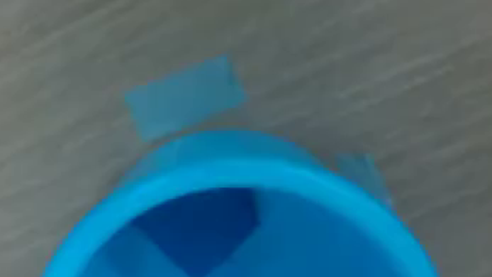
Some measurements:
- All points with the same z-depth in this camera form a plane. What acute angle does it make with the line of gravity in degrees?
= 76
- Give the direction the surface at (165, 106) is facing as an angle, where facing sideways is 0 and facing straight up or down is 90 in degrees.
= 90
